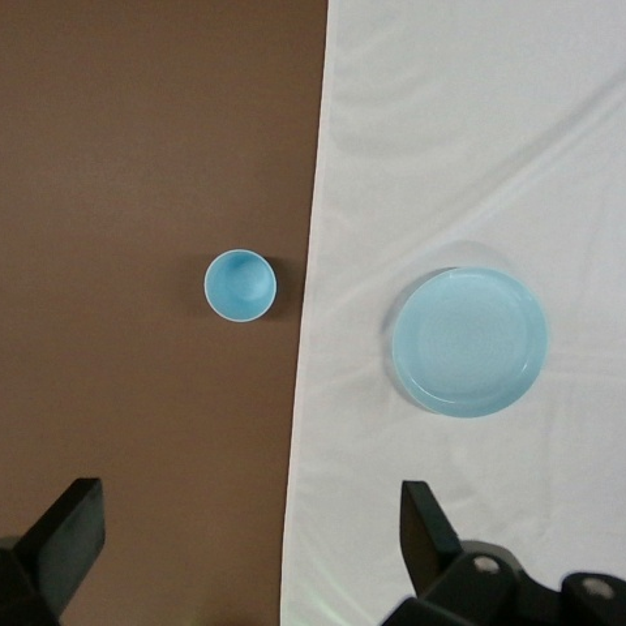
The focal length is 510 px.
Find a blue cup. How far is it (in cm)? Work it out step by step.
Location: (240, 281)
Endpoints: (240, 249), (240, 321)
Size in the image = 321 - 249 = 72 px
Real size ~ 8.2 cm
Distance = focal length * real size / size in the image = 510 * 8.2 / 72 = 58.1 cm
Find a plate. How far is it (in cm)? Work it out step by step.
Location: (471, 331)
Endpoints: (393, 342), (547, 342)
Size in the image = 547 - 393 = 154 px
Real size ~ 18.5 cm
Distance = focal length * real size / size in the image = 510 * 18.5 / 154 = 61.3 cm
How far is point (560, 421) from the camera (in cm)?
63.0
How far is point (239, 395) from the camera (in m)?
0.639
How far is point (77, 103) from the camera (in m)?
0.590
